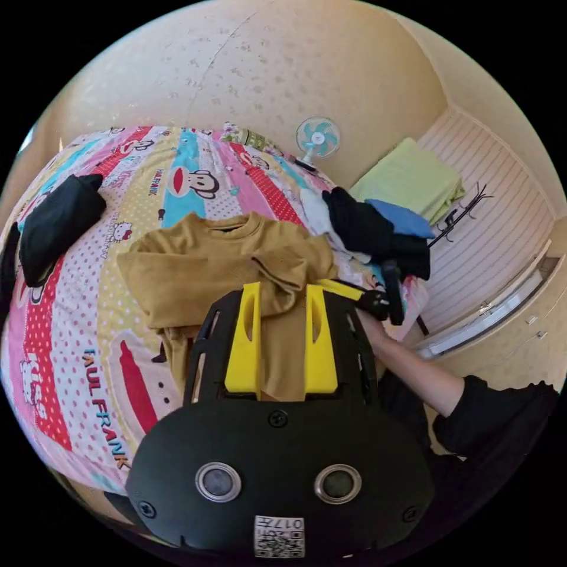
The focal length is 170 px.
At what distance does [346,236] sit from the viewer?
1.707 feet

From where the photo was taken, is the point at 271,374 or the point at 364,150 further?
the point at 364,150

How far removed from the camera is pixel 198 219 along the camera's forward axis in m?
0.32

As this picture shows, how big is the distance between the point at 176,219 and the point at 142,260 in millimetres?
171

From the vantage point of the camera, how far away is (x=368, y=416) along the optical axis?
4.5 cm

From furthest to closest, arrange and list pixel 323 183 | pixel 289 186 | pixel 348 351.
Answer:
pixel 323 183
pixel 289 186
pixel 348 351

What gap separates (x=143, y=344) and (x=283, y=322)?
222 mm

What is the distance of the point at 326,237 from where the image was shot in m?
0.52

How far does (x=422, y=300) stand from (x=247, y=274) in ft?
3.13

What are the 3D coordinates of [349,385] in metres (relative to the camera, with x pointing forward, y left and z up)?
(0.062, -0.027, -0.041)

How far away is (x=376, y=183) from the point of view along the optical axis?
162.8 cm

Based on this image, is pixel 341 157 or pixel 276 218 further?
pixel 341 157

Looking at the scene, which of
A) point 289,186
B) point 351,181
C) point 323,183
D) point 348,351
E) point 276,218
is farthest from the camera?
point 351,181

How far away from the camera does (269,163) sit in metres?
0.85

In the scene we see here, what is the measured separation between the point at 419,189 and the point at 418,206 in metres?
0.22

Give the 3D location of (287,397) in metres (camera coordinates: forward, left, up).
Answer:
(0.214, -0.002, -0.158)

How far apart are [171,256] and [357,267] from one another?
570mm

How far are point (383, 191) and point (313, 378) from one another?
225.9cm

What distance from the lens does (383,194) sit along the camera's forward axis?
1601mm

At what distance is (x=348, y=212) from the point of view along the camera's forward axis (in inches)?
20.00

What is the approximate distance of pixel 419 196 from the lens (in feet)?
4.38

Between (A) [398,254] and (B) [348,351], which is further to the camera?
(A) [398,254]

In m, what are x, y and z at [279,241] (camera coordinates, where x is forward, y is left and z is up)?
(0.426, 0.020, 0.126)
